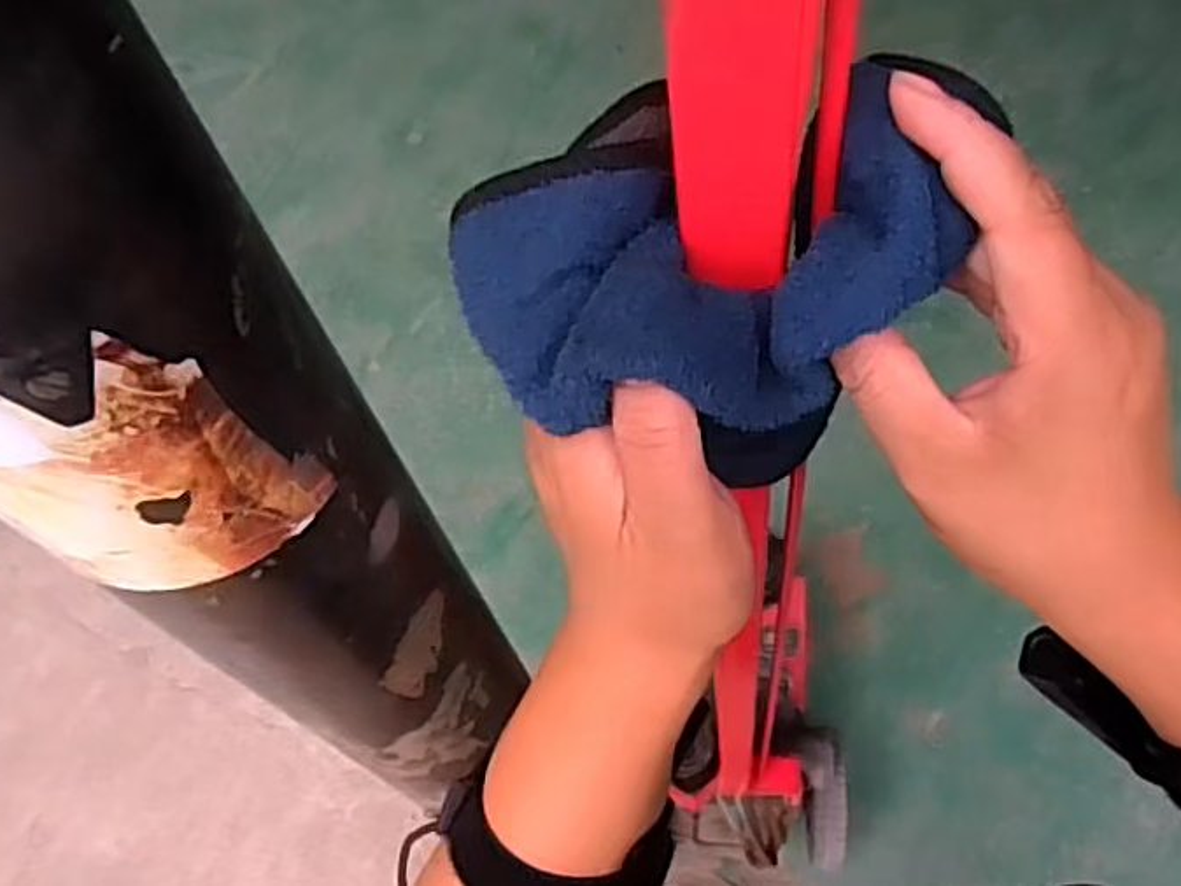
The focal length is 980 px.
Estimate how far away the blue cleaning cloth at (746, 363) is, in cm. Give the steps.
Edge pixels: (449, 240), (976, 240)
Physical span ≈ 14.0 cm
Span in the image = 976 - 449 = 527 px
Distance = focal length × physical span / span in the image = 980 × 14.0 / 527 = 26.0 cm
